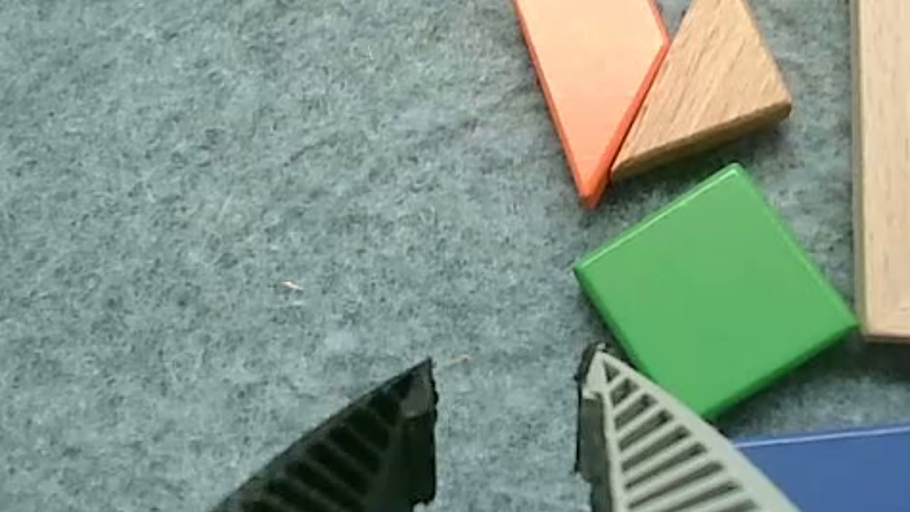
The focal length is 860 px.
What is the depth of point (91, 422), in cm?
18.1
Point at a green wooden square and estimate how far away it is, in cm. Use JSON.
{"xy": [713, 290], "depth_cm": 14.9}
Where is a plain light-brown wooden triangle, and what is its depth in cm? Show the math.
Pixel: (704, 89)
Edges: (662, 63), (780, 120)
Size in pixels = √((780 − 662)² + (120 − 63)²) = 131 px
True size ≈ 2.3 cm
Distance = focal length × true size / size in pixels = 860 × 2.3 / 131 = 15.1 cm
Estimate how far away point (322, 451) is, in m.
0.107
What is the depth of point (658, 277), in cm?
15.2
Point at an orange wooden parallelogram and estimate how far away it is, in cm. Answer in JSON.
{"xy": [589, 20], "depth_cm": 16.6}
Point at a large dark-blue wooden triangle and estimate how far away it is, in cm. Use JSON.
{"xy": [905, 501], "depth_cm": 13.5}
